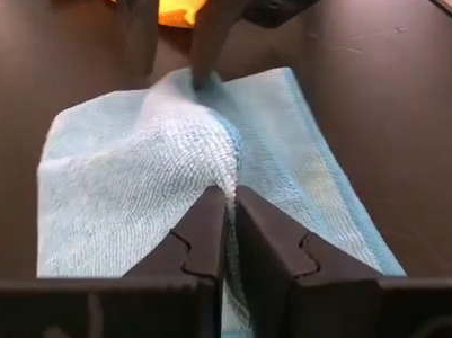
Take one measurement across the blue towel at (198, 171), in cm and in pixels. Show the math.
Actual span ≈ 17.8 cm
Edges: (39, 173), (342, 171)
Apparent span = √((342 - 39)² + (173 - 171)²) = 303 px
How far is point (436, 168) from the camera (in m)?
0.199
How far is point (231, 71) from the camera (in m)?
0.280
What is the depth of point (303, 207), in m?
0.186
